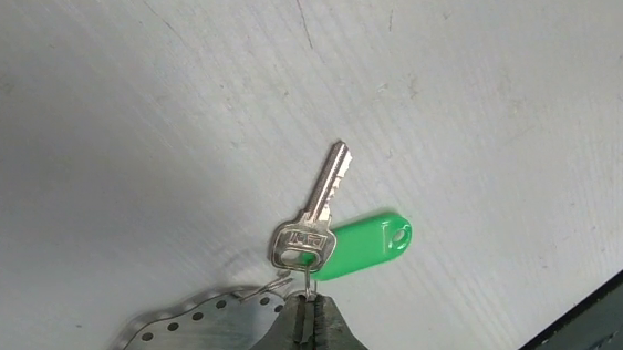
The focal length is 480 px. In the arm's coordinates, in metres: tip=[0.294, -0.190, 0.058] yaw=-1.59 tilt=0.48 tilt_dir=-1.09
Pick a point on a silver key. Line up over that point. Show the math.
Silver key: at (304, 237)
Going straight down, the gripper lands at: (271, 237)
Gap right in the picture: about 0.012 m
Gap up in the picture: about -0.003 m
Picture right, in the arm's axes = (cos(yaw), sin(yaw)) = (cos(-1.59), sin(-1.59)) = (-0.019, -1.000)
Picture up, in the arm's axes = (-sin(yaw), cos(yaw)) = (1.000, -0.019)
Move = gap right * picture right + gap up * picture up = 0.012 * (-0.019, -1.000) + (-0.003) * (1.000, -0.019) = (-0.003, -0.012) m
Goal = tip + move = (0.294, -0.190) + (-0.003, -0.012) = (0.291, -0.202) m
Length of the move = sqrt((-0.003)^2 + (-0.012)^2) = 0.012 m
Lined up to begin with (within 0.02 m)? 0.012 < 0.02, so yes
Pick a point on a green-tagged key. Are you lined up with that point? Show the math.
Green-tagged key: at (373, 240)
Going straight down, the gripper lands at: (271, 237)
Gap right in the picture: about 0.043 m
Gap up in the picture: about -0.013 m
Picture right, in the arm's axes = (cos(yaw), sin(yaw)) = (cos(-1.59), sin(-1.59)) = (-0.019, -1.000)
Picture up, in the arm's axes = (-sin(yaw), cos(yaw)) = (1.000, -0.019)
Move = gap right * picture right + gap up * picture up = 0.043 * (-0.019, -1.000) + (-0.013) * (1.000, -0.019) = (-0.014, -0.043) m
Goal = tip + move = (0.294, -0.190) + (-0.014, -0.043) = (0.280, -0.233) m
Length of the move = sqrt((-0.014)^2 + (-0.043)^2) = 0.045 m
Lined up (within 0.02 m)? 0.045 >= 0.02, so no
